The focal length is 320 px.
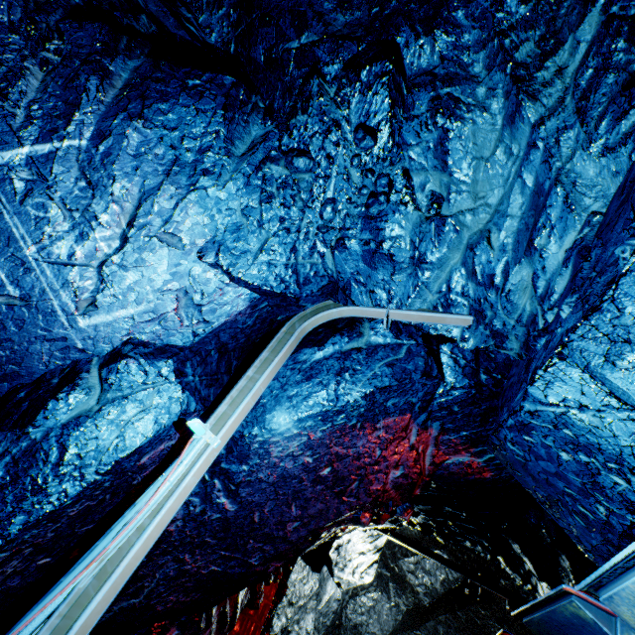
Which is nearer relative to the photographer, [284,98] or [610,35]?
[610,35]

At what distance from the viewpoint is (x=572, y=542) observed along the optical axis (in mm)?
4254

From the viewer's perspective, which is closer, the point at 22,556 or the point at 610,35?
the point at 610,35

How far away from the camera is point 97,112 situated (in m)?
2.21

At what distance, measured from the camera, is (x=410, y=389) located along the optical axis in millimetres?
3008

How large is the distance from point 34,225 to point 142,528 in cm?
218

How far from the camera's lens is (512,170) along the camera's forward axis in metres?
2.32

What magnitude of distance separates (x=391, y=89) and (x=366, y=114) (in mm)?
230

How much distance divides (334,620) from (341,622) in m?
0.54

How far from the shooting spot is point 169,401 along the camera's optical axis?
108 inches

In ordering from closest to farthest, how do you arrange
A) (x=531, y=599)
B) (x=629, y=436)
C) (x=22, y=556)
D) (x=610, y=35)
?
(x=629, y=436) < (x=610, y=35) < (x=22, y=556) < (x=531, y=599)

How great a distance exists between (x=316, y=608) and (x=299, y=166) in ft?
53.5

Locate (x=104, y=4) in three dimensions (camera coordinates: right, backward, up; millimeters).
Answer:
(-1504, -2244, 2213)

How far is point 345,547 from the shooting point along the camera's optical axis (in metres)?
9.94

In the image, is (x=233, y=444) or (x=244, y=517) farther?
(x=244, y=517)

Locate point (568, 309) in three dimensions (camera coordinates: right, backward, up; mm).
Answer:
(1355, -1718, 46)

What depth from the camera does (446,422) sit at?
10.6 ft

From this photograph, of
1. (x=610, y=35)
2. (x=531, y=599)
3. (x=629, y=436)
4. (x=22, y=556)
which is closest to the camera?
(x=629, y=436)

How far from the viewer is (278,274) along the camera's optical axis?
3.01 metres

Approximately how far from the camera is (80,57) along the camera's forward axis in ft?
6.96

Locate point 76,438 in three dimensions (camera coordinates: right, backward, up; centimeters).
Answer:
(-178, -235, -89)

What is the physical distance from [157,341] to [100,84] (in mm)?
1937

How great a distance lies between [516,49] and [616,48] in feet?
1.75
